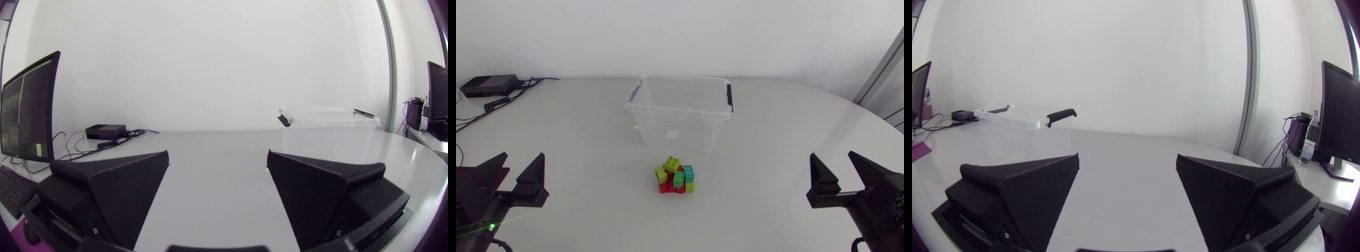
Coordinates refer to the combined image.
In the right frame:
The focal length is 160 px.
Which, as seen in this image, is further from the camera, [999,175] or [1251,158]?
[1251,158]

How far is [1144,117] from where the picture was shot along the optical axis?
80.7 centimetres

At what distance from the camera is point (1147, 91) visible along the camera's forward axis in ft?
2.56

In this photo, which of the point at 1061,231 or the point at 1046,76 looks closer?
the point at 1061,231

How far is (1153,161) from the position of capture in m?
0.53

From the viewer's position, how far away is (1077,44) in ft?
2.38

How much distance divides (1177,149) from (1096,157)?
344 mm

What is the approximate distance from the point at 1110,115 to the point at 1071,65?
32.9cm

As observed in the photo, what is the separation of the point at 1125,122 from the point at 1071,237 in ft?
2.09

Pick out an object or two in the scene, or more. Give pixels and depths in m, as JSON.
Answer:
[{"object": "container", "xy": [1020, 126], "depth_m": 0.250}]

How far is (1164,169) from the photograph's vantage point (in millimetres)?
480

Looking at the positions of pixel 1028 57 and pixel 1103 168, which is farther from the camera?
pixel 1028 57

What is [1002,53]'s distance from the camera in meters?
0.71

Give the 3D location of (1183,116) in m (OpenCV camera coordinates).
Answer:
(0.282, -0.011, 0.808)

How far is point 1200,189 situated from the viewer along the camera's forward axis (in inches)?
2.72

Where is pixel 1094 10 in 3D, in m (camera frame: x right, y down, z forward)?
(-0.181, -0.562, 0.684)

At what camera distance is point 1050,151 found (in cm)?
32.7

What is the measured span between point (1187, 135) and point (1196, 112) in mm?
139
